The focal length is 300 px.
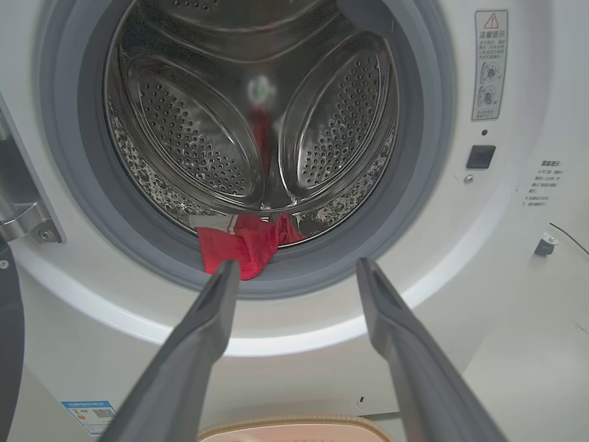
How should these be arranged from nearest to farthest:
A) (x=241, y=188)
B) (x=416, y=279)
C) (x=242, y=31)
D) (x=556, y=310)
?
(x=416, y=279), (x=242, y=31), (x=241, y=188), (x=556, y=310)

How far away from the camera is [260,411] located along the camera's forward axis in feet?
1.38

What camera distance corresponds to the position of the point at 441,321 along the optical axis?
0.35 m

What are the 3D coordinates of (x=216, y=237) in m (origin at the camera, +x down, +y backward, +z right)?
(0.021, -0.356, -0.093)

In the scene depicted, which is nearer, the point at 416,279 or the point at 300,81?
the point at 416,279

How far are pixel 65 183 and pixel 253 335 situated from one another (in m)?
0.24

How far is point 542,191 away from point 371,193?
0.15 metres

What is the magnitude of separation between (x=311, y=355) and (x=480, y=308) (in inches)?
7.95

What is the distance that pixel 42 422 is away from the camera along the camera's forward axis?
1.454 feet

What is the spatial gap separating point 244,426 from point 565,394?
1.950 ft

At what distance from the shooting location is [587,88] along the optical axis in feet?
0.71

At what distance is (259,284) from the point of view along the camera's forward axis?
319mm

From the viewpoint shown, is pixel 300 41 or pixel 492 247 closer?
pixel 492 247

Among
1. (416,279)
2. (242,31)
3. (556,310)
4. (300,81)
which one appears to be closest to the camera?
(416,279)

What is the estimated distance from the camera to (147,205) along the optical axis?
0.31m

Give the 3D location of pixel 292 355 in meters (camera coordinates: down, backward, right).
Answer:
(0.159, -0.353, -0.002)

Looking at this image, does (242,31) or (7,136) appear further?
(242,31)

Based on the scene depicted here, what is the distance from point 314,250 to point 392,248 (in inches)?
3.29

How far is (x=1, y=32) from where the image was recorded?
0.18 metres

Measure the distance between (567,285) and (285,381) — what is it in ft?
2.81

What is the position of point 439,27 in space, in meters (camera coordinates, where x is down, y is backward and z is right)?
(-0.131, -0.199, 0.098)

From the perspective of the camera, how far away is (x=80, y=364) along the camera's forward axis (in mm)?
326

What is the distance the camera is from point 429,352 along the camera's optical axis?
64 mm
